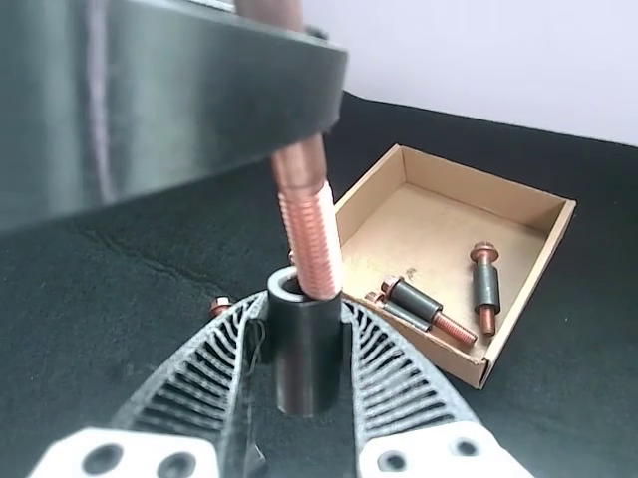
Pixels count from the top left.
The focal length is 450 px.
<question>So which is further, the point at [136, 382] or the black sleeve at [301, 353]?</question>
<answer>point at [136, 382]</answer>
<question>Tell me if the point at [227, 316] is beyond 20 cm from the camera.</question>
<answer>no</answer>
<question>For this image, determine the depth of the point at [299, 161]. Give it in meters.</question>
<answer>0.096</answer>
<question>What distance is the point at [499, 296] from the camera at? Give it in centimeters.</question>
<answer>33.1</answer>
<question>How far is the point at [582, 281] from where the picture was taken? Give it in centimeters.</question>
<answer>33.6</answer>
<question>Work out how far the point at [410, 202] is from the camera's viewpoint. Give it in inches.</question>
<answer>16.2</answer>
